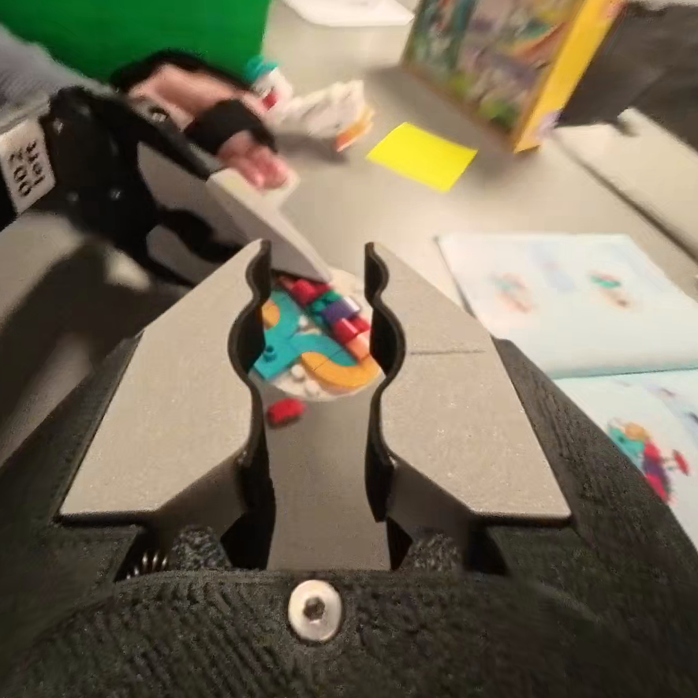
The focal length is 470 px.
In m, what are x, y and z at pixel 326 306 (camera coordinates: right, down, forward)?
(-0.010, -0.018, 0.184)

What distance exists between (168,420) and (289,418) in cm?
16.4

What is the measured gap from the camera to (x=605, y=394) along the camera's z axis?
0.269m

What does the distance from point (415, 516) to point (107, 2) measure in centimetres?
44.7

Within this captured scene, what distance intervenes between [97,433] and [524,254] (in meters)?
0.338

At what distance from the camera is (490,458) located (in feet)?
0.248

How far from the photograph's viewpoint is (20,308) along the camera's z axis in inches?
9.46

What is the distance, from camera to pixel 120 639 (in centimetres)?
5.1

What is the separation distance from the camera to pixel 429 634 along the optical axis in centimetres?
5.3

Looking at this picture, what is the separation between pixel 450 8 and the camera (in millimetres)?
436

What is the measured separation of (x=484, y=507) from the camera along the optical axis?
0.069 meters

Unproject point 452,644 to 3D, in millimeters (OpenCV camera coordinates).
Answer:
(10, 29, 53)

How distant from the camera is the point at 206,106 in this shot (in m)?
0.205

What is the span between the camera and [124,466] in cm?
7.1

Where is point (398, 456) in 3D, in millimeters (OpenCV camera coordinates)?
(7, 16, 75)
